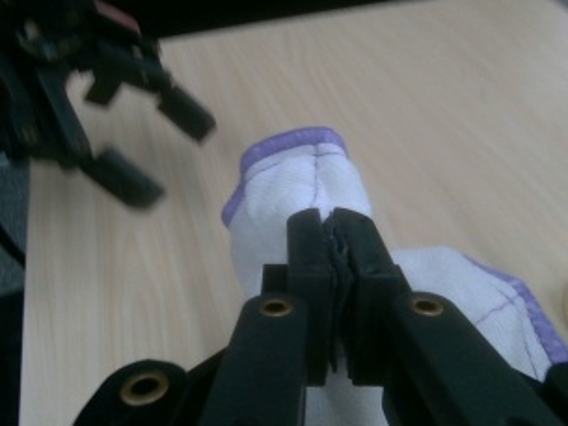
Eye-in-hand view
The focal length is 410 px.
Prompt: How far is the cloth located at (295, 190) located from point (69, 386), in cm?
Response: 17.0

Prompt: depth from camera for the cloth located at (295, 190)
Give it in cm.
Response: 13.8

Prompt: For my depth test, please say which of point (285, 125) and point (149, 198) is the farther object.
Response: point (285, 125)

Prompt: Taking depth into account, what's the distance between point (86, 365) and point (492, 166), in cm?
Response: 31.0

Prompt: Give the 3D distance separating point (306, 341) and point (149, 198). Give it in cm.
Response: 17.5

